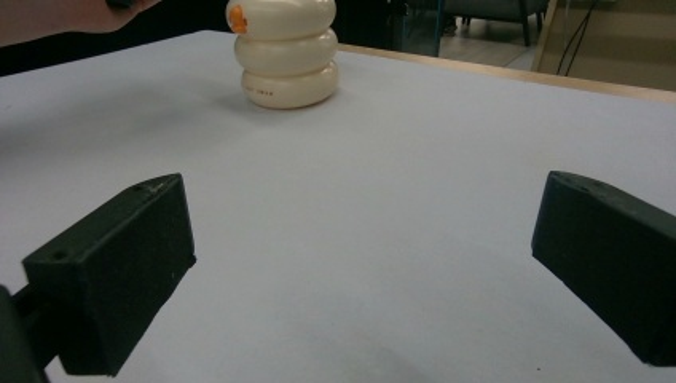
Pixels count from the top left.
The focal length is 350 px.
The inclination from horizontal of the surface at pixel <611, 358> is 0°.
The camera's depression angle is 37°.
